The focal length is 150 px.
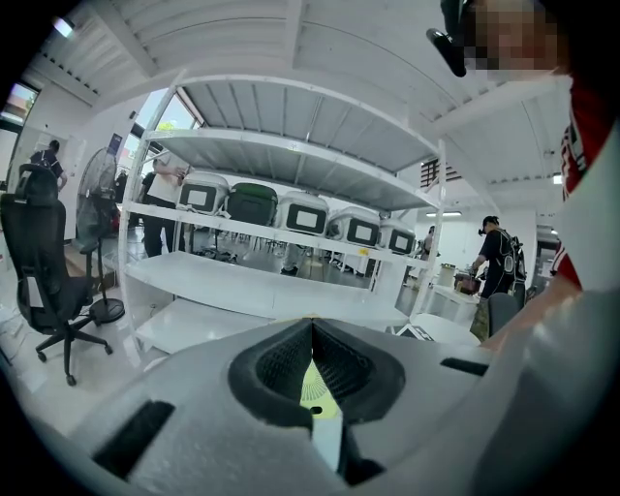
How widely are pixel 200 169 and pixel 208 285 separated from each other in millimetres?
1047

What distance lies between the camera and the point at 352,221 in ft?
2.851

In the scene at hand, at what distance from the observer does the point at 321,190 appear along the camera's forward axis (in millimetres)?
1238

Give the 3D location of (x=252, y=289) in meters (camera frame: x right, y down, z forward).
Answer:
(-0.347, 0.266, 0.853)

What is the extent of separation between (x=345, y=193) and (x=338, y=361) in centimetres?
125.6

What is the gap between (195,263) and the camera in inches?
38.66

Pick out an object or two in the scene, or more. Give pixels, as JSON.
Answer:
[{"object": "fan", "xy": [312, 388]}]

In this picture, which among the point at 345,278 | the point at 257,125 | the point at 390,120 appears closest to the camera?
the point at 390,120

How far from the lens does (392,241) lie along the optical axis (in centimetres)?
91.1

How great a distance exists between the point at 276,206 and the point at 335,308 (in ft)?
2.358

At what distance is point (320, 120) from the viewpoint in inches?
34.09

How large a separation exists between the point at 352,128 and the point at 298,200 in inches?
27.41

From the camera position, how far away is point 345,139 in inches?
40.49

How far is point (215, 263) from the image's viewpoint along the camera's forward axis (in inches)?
43.80

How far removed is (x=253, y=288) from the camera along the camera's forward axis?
2.860 feet

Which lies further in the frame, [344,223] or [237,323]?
[237,323]

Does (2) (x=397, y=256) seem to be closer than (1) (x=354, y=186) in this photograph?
Yes

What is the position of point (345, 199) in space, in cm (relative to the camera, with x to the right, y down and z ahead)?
(33.9, -43.4, 128.3)
